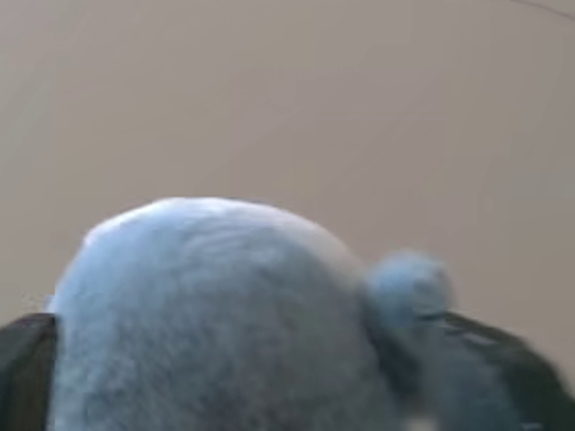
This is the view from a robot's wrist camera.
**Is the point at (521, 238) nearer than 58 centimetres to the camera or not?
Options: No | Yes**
Yes

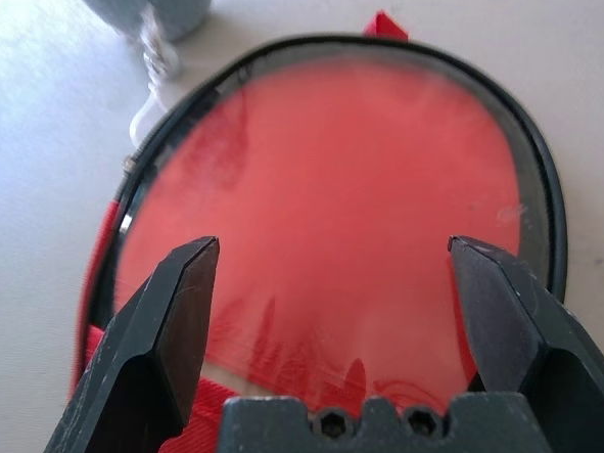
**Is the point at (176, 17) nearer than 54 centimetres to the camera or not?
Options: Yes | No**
Yes

